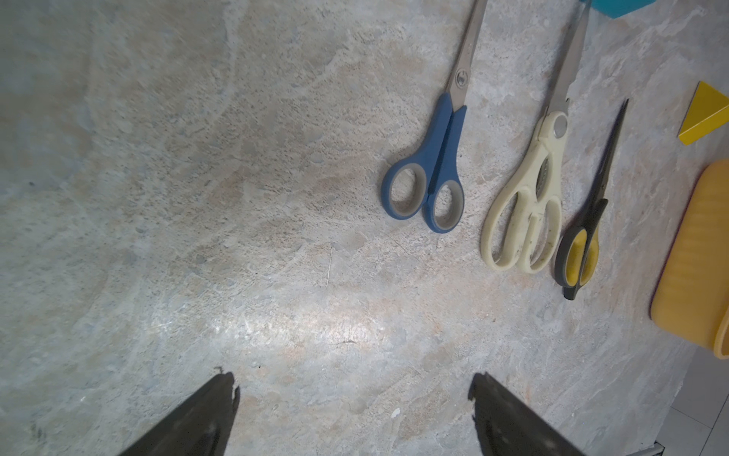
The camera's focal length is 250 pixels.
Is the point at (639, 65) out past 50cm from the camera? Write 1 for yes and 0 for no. 0
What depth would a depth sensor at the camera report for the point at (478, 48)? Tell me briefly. Roughly 16.6cm.
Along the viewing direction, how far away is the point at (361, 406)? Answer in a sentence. The camera is 19.1cm from the point at (361, 406).
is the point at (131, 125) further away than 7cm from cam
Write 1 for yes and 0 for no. 1
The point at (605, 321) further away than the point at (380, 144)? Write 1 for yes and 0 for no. 1
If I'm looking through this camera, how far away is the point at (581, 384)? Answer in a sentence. It's about 32.7cm away.
